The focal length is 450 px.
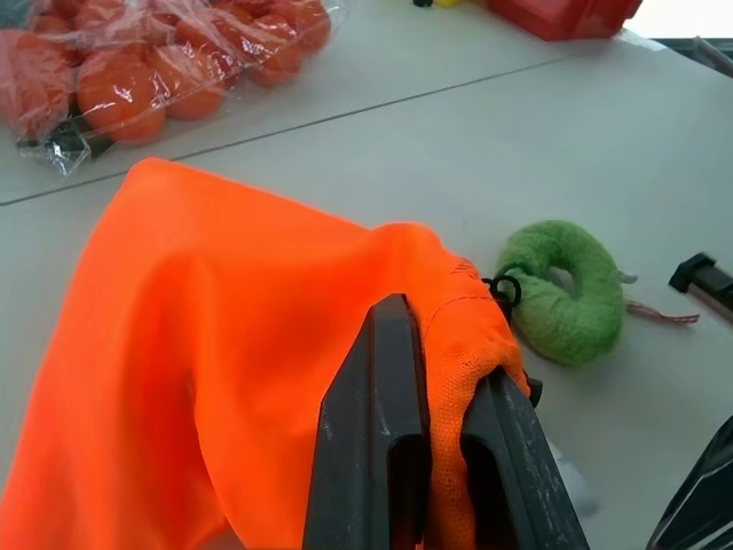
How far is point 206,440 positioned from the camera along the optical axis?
3.90 inches

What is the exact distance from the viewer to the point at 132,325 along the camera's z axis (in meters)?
0.107

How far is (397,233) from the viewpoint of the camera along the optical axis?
117 millimetres

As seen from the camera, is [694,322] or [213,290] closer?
[213,290]

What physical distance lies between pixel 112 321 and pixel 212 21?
0.219m

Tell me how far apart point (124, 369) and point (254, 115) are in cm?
20.3

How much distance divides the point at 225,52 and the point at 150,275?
193mm

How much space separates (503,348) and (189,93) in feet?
0.754

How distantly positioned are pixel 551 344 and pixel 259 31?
0.793 ft

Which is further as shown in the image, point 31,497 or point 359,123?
point 359,123

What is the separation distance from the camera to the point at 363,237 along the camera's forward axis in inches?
4.79

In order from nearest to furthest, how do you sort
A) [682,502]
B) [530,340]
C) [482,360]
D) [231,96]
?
[482,360]
[682,502]
[530,340]
[231,96]

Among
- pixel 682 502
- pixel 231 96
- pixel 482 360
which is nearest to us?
pixel 482 360

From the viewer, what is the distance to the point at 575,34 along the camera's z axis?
50.4 cm

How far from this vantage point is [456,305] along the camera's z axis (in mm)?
75

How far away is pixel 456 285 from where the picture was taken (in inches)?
3.14

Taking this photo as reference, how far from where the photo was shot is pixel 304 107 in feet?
0.943

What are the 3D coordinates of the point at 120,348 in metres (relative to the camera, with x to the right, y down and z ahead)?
(-0.058, 0.017, 0.106)

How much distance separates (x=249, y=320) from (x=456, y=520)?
0.065m

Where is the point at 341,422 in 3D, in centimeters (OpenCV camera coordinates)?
(-0.3, 2.0, 6.3)

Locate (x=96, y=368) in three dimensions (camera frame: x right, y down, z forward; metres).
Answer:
(-0.065, 0.022, 0.109)

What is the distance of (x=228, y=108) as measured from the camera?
0.879 ft

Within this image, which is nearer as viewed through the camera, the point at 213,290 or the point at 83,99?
the point at 213,290
